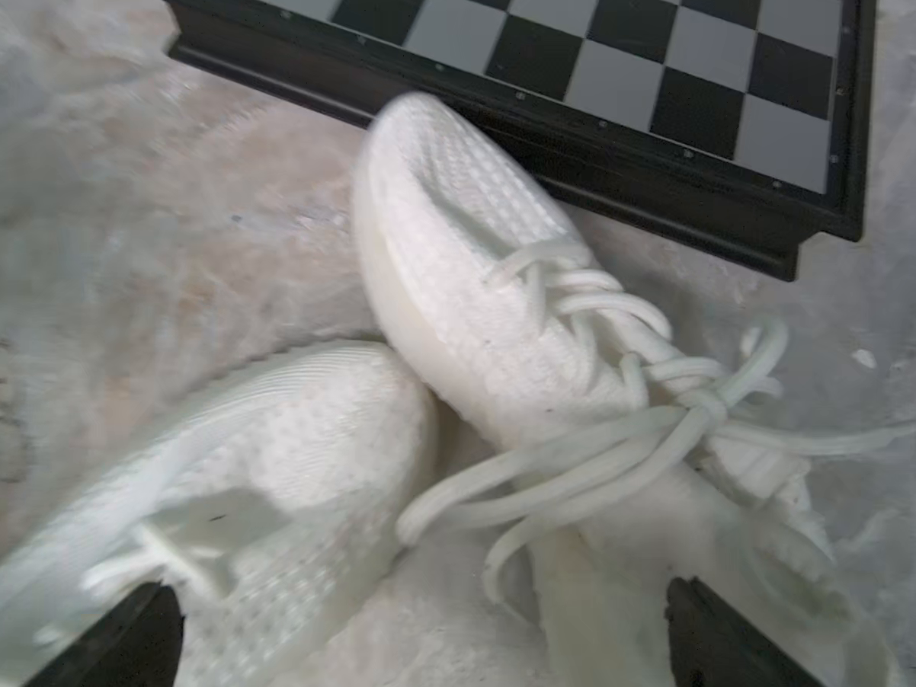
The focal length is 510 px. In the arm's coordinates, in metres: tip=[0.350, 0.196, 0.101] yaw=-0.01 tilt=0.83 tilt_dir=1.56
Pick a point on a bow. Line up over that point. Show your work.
Bow: at (696, 410)
Going straight down, the gripper lands at: (410, 568)
Gap right in the image ≈ 0.079 m
Gap up in the image ≈ 0.043 m
Image right, in the arm's axes = (cos(yaw), sin(yaw)) = (cos(-0.01), sin(-0.01)) = (1.000, -0.010)
Image up, in the arm's axes = (-sin(yaw), cos(yaw)) = (0.010, 1.000)
Move = gap right × image right + gap up × image up = 0.079 × (1.000, -0.010) + 0.043 × (0.010, 1.000) = (0.079, 0.042) m
Target = tip + move = (0.350, 0.196) + (0.079, 0.042) = (0.429, 0.238) m
Distance to move = √(0.079² + 0.042²) = 0.089 m
Already lined up (within 0.02 m)? 0.089 ≥ 0.02, so no
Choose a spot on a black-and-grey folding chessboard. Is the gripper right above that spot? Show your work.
Black-and-grey folding chessboard: at (537, 7)
Going straight down, the gripper lands at: (410, 568)
Gap right in the image ≈ 0.054 m
Gap up in the image ≈ 0.220 m
Image right, in the arm's axes = (cos(yaw), sin(yaw)) = (cos(-0.01), sin(-0.01)) = (1.000, -0.010)
Image up, in the arm's axes = (-sin(yaw), cos(yaw)) = (0.010, 1.000)
Move = gap right × image right + gap up × image up = 0.054 × (1.000, -0.010) + 0.220 × (0.010, 1.000) = (0.056, 0.219) m
Target = tip + move = (0.350, 0.196) + (0.056, 0.219) = (0.406, 0.415) m
Distance to move = √(0.056² + 0.219²) = 0.226 m
Lined up (within 0.02 m)? 0.226 ≥ 0.02, so no
